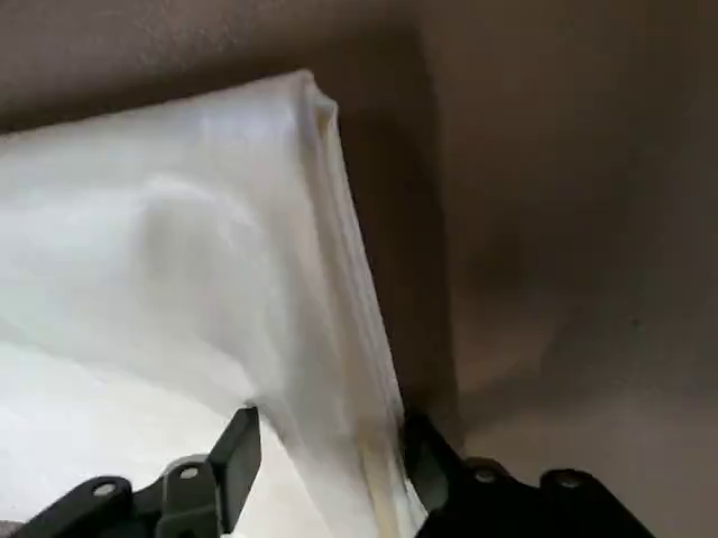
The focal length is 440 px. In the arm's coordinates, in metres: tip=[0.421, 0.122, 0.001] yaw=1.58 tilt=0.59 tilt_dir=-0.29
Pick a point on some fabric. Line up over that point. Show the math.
Fabric: at (185, 279)
Spot straight below the gripper: (336, 422)
Gap right in the image: about -0.033 m
Gap up in the image: about 0.070 m
Image right, in the arm's axes = (cos(yaw), sin(yaw)) = (cos(1.58), sin(1.58)) = (-0.009, 1.000)
Image up, in the arm's axes = (-sin(yaw), cos(yaw)) = (-1.000, -0.009)
Move = gap right * image right + gap up * image up = -0.033 * (-0.009, 1.000) + 0.070 * (-1.000, -0.009) = (-0.070, -0.034) m
Target = tip + move = (0.421, 0.122) + (-0.070, -0.034) = (0.351, 0.088) m
Length of the move = sqrt((-0.070)^2 + (-0.034)^2) = 0.078 m
Lined up before the move (within 0.02 m)? 0.078 >= 0.02, so no
